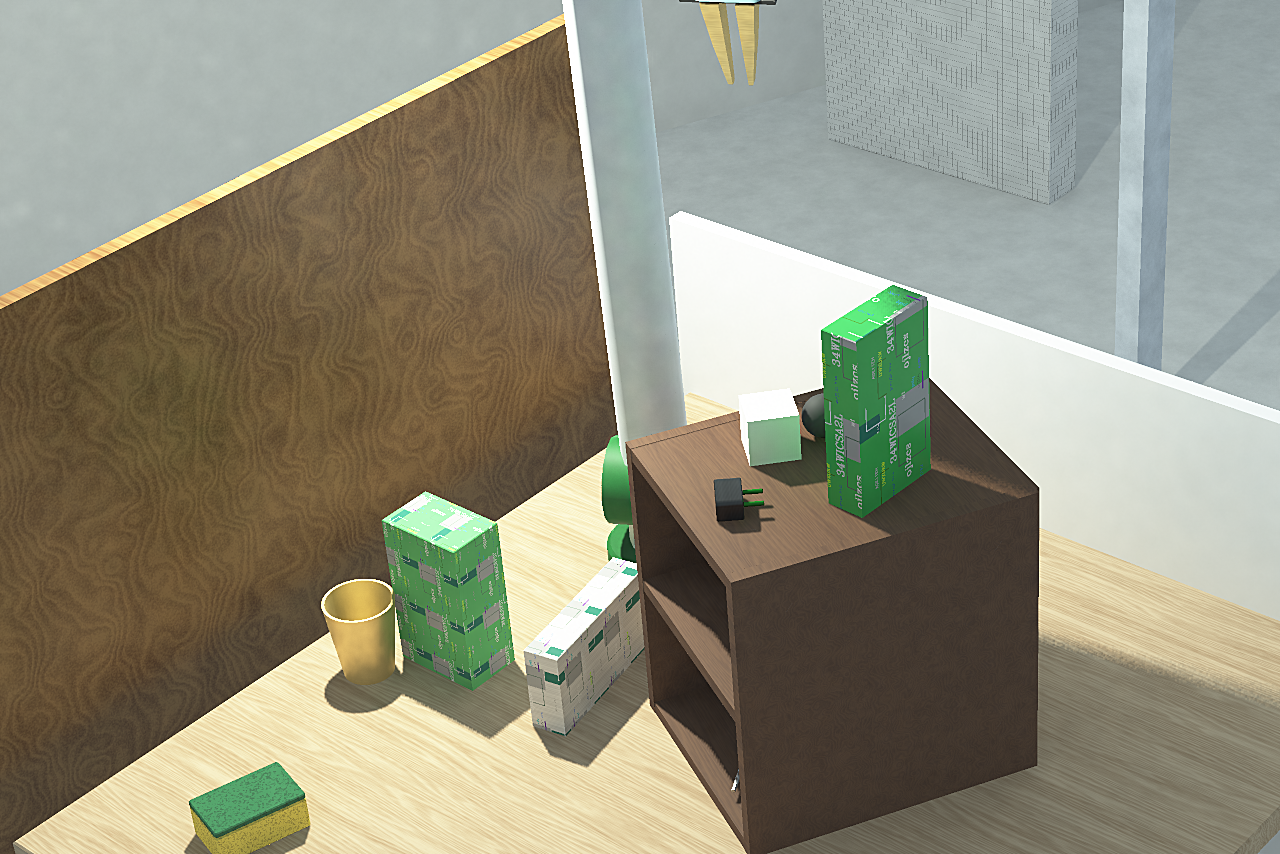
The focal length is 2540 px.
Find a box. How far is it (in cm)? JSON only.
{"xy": [585, 648], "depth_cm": 243.4}
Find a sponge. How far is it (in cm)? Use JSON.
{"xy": [250, 811], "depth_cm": 231.8}
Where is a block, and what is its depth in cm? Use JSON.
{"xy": [770, 427], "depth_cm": 224.0}
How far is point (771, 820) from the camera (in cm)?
225.8
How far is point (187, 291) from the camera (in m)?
2.42
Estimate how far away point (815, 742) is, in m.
2.23
